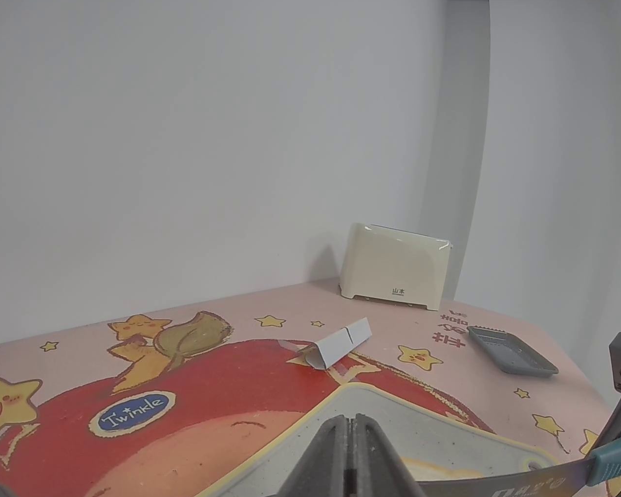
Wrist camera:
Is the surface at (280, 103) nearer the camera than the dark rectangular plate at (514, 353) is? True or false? False
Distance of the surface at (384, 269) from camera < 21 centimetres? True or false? False
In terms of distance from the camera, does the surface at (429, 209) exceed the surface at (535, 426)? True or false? True
